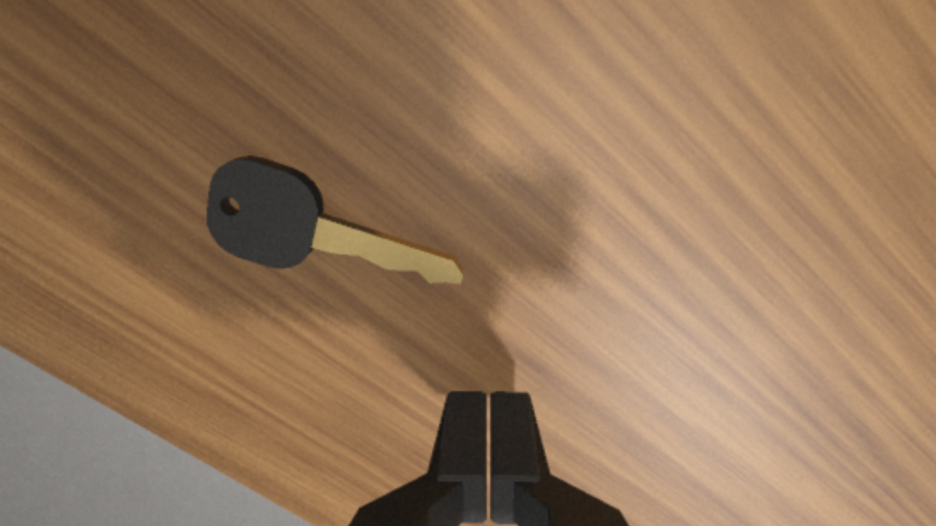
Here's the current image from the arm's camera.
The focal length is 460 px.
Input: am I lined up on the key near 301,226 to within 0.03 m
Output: No
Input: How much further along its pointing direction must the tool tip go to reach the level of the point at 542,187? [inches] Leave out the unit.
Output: 0.2
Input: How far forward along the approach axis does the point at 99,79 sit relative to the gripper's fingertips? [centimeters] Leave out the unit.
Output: 0.7
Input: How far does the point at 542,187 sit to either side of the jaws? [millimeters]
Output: 11 to the right
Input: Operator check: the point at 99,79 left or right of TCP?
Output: left
